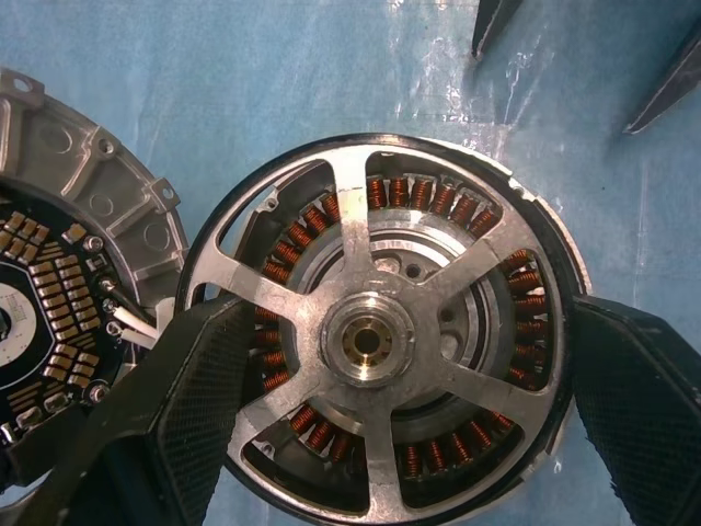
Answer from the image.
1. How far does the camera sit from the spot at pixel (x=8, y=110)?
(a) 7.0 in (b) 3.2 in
b
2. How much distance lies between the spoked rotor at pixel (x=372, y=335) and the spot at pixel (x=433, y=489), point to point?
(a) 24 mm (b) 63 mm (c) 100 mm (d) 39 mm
d
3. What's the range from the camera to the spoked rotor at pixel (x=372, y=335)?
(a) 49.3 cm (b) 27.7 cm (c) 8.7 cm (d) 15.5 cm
c
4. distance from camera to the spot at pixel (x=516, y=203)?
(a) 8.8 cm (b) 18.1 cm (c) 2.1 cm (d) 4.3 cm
a
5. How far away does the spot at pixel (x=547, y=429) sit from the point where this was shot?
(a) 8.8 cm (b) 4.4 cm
a
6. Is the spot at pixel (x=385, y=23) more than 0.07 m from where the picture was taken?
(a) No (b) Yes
b
